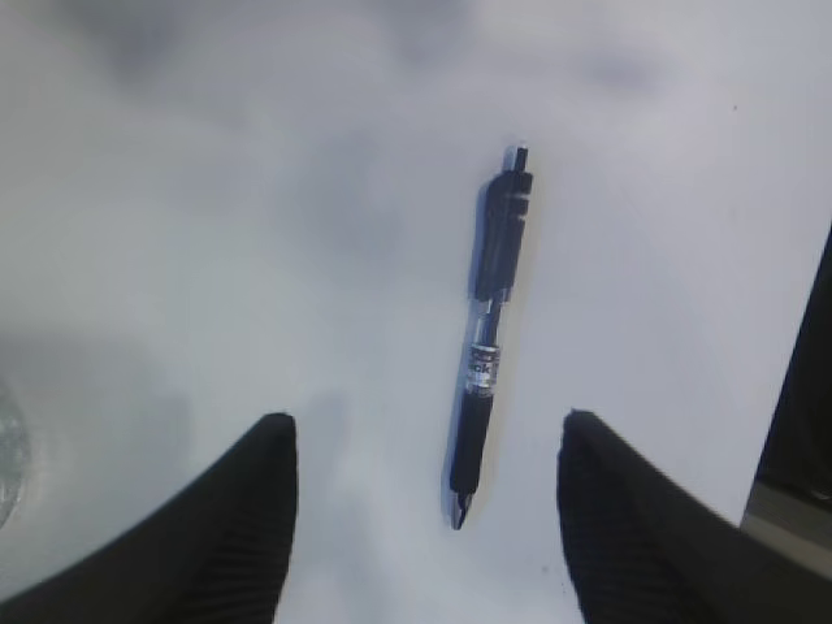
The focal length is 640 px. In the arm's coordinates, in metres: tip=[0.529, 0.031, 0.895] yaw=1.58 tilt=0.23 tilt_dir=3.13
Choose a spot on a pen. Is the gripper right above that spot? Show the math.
Pen: at (507, 195)
Spot straight below the gripper: (422, 332)
Error right in the picture: about 0.030 m
Error up in the picture: about 0.051 m
Picture right, in the arm's axes = (cos(yaw), sin(yaw)) = (cos(1.58), sin(1.58)) = (-0.009, 1.000)
Picture up, in the arm's axes = (-sin(yaw), cos(yaw)) = (-1.000, -0.009)
Move = error right * picture right + error up * picture up = 0.030 * (-0.009, 1.000) + 0.051 * (-1.000, -0.009) = (-0.051, 0.030) m
Target = tip + move = (0.529, 0.031) + (-0.051, 0.030) = (0.478, 0.061) m
Distance to move = sqrt((-0.051)^2 + 0.030^2) = 0.059 m
Lined up (within 0.02 m)? 0.059 >= 0.02, so no
